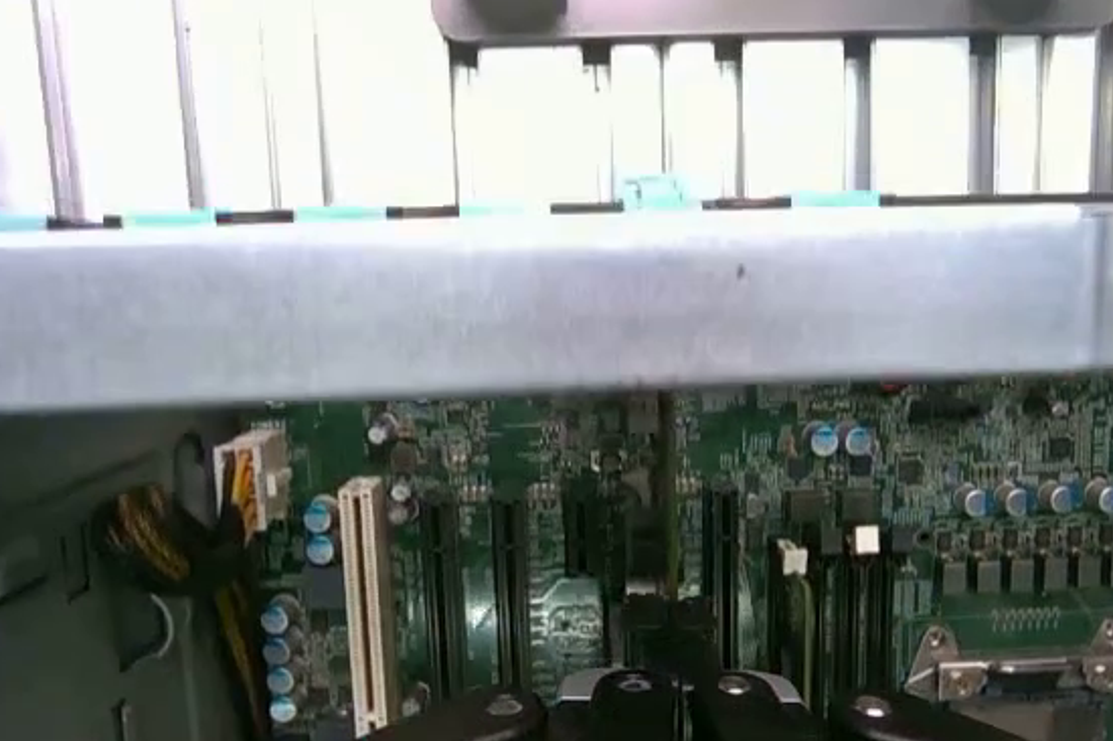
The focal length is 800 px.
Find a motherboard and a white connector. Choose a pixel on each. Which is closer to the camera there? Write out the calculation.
Motherboard: pixel (952, 541), depth ≈ 24.2 cm
White connector: pixel (260, 450), depth ≈ 21.0 cm
Compare the depths: 21.0 < 24.2
Closer to the camera: white connector
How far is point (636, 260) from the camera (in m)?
0.08
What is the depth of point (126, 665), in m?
0.18
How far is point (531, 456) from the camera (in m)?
0.23
